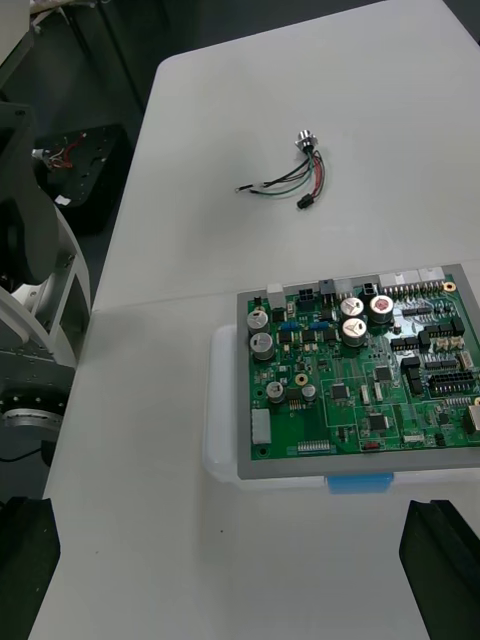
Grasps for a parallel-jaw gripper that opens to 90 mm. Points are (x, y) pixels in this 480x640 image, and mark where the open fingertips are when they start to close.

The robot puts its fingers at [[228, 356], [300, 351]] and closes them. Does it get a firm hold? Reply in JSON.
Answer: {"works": true}

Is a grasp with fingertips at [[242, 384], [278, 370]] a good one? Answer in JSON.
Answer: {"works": false, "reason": "misses"}

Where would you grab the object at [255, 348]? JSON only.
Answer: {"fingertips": [[238, 347], [290, 352]]}

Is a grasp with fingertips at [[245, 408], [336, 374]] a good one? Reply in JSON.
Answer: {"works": false, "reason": "blocked"}

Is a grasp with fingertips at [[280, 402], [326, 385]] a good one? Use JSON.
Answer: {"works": false, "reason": "finger_hits_object"}

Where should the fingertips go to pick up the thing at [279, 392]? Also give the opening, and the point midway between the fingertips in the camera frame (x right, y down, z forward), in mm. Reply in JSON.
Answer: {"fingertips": [[253, 399], [333, 389]], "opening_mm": 60, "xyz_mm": [44, 55, 295]}

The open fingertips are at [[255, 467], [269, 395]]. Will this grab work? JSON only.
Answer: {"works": false, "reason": "blocked"}

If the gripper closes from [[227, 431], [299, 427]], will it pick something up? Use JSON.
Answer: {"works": true}

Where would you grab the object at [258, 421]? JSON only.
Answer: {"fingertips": [[240, 429], [286, 426]]}

